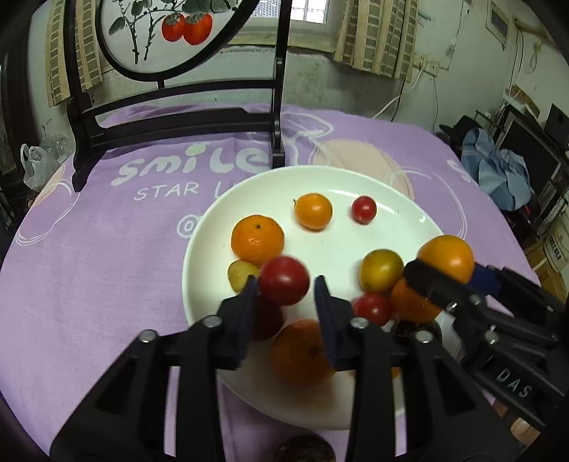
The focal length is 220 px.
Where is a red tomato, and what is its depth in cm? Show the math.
Position in the image: (283, 278)
Opposite edges: (263, 265), (304, 295)
Apparent size = sqrt((304 - 263)**2 + (295 - 265)**2) = 51 px
True size ~ 2.7 cm
Distance from the camera = focal length * true size / apparent size = 220 * 2.7 / 51 = 11.6 cm
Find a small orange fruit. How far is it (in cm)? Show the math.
Position in the image: (258, 238)
Opposite edges: (234, 252), (279, 226)
Apparent size = sqrt((279 - 234)**2 + (252 - 226)**2) = 52 px
True size ~ 4.3 cm
Distance from the camera = focal length * true size / apparent size = 220 * 4.3 / 52 = 18.2 cm
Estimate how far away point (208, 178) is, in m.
0.254
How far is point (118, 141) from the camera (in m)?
0.268
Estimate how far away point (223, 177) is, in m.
0.258
